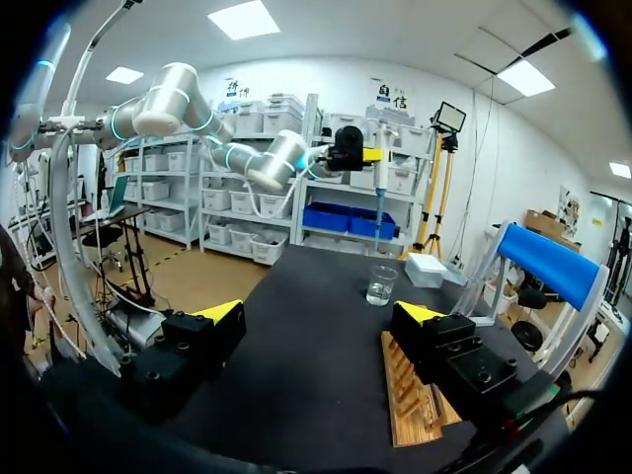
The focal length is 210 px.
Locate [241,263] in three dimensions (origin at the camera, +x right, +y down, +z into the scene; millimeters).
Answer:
(-869, 359, 2164)

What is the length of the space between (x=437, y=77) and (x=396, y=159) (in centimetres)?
144.1

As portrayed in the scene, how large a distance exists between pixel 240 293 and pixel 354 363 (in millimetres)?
1570

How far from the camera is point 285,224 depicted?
6.609 feet

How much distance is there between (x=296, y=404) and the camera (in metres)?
0.21

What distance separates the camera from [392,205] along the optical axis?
2326 millimetres

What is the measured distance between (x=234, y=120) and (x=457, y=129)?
217.0cm

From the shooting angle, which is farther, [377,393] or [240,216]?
[240,216]

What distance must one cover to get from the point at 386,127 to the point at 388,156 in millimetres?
59

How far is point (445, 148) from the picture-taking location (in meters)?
1.71

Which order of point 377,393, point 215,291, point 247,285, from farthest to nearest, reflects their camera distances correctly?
1. point 247,285
2. point 215,291
3. point 377,393

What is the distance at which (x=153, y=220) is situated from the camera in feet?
7.62

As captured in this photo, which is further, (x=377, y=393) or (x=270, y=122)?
(x=270, y=122)

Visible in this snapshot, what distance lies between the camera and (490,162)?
197.9cm

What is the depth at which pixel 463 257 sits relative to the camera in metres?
2.34

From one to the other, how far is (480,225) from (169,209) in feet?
14.52

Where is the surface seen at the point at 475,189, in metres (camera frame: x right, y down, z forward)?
(2.004, -0.535, 2.107)

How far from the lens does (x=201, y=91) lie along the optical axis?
2.25 metres

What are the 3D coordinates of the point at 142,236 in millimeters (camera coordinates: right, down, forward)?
(-2715, 91, 2324)

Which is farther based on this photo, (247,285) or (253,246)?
(253,246)

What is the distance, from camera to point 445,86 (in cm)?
182.8

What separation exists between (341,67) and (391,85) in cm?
65.4

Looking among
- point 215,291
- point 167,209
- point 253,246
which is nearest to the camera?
point 215,291
